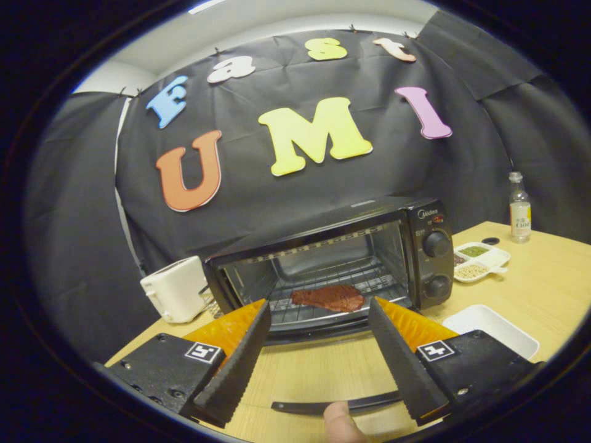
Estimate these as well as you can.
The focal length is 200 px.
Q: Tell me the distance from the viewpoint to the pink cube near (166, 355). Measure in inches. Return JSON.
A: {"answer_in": null}
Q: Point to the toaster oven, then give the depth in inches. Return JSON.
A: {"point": [414, 246], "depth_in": 8.1}
